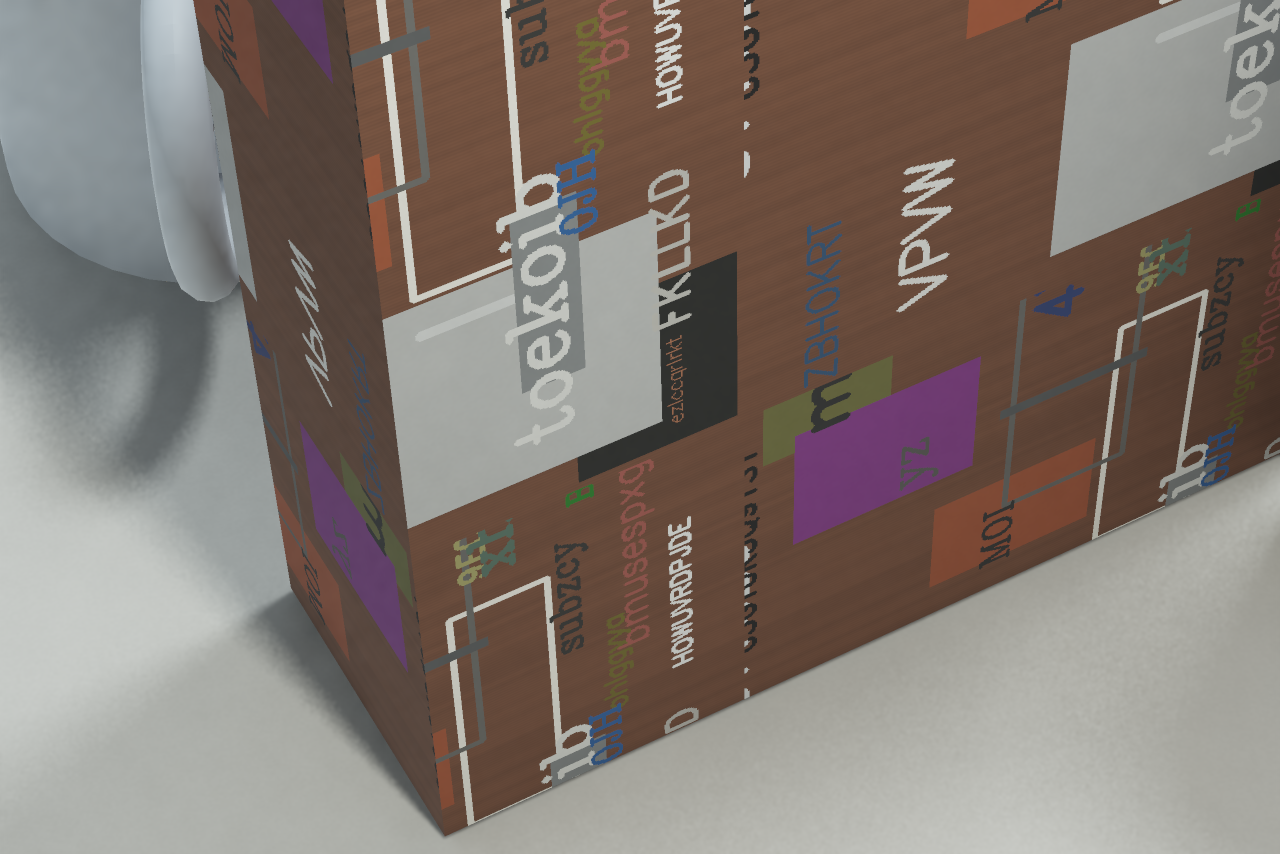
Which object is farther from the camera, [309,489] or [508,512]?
[309,489]

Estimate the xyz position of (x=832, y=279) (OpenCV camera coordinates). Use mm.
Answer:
(26, -20, 424)

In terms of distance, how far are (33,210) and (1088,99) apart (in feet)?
0.686

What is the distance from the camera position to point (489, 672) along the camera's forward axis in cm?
44.4

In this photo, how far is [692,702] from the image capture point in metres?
0.474

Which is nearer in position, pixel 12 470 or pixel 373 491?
pixel 373 491

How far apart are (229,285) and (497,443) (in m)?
0.106

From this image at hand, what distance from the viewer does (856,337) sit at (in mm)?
435

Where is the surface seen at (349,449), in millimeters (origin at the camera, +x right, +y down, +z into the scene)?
(-39, 3, 426)

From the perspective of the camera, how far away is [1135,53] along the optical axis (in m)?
0.424

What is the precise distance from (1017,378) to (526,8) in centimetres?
12.6

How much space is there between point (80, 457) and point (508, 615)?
111 mm

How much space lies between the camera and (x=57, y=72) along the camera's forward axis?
0.516 m

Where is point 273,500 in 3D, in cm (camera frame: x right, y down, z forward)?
(-5.9, 1.2, 51.1)

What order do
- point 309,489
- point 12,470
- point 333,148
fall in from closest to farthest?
point 333,148, point 309,489, point 12,470

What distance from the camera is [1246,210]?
18.15 inches

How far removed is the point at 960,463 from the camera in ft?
1.534

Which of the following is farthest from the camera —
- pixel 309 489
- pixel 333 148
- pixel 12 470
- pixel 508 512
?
pixel 12 470

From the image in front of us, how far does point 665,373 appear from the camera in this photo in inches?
16.50

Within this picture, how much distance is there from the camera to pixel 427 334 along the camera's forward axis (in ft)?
1.282

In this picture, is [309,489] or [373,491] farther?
[309,489]

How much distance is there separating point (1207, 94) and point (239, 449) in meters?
0.172

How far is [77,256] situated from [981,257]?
0.600 feet
